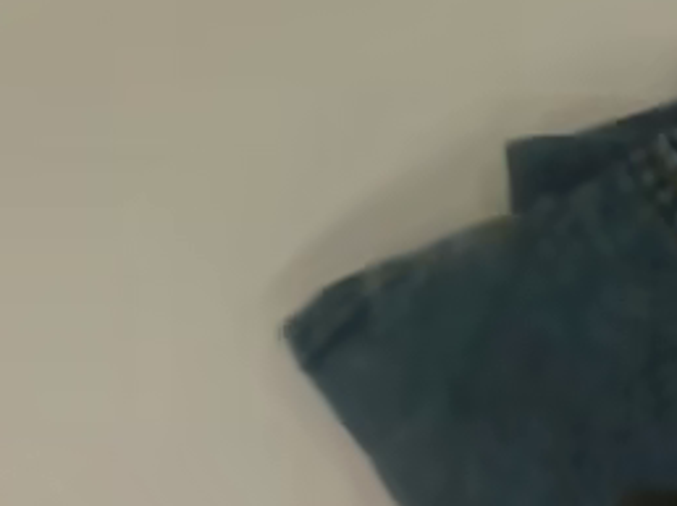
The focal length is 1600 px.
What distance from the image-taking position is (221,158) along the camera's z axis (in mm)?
446

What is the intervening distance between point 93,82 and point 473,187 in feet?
0.384

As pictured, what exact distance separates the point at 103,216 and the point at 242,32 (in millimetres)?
64

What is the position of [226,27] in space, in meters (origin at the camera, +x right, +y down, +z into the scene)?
(-0.031, -0.064, 0.455)

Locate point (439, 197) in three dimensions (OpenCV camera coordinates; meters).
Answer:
(0.027, -0.015, 0.430)

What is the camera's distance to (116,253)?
0.447 meters

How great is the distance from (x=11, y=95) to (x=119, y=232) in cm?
5.7

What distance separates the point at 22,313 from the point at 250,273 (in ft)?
0.214

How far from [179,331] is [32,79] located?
91 millimetres

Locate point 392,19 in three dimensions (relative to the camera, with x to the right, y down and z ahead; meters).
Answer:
(0.015, -0.065, 0.442)

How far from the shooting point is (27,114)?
47.1 cm

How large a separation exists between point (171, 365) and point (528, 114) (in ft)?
0.385

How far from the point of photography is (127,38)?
1.531ft

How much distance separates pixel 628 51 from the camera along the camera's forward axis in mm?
426

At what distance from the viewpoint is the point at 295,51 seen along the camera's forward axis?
0.447m

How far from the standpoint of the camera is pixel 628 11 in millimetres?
428

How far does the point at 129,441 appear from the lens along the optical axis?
0.436 meters

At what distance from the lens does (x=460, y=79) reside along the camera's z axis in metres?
0.435
